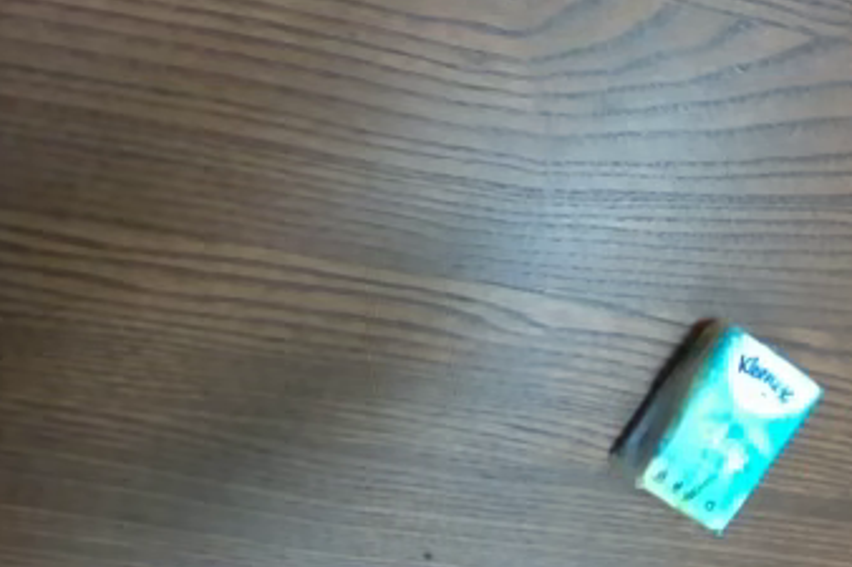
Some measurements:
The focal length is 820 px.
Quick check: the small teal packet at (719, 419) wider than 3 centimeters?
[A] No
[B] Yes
[B]
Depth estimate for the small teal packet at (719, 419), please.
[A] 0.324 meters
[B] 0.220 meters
[A]
